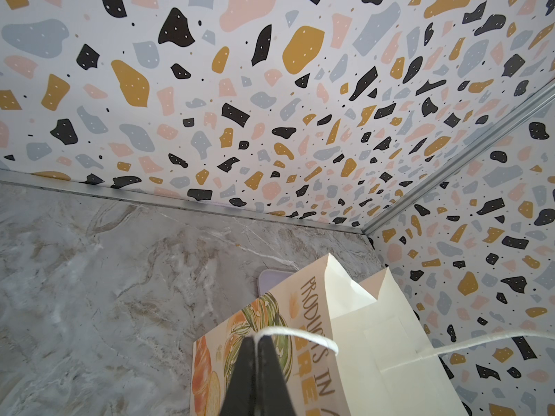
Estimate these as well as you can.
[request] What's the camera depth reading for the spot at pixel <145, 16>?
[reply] about 272 mm
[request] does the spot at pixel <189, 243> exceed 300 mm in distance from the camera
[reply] yes
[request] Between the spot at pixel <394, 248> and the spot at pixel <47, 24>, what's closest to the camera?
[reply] the spot at pixel <47, 24>
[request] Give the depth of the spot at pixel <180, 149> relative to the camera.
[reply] about 419 mm
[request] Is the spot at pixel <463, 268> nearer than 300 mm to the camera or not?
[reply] no
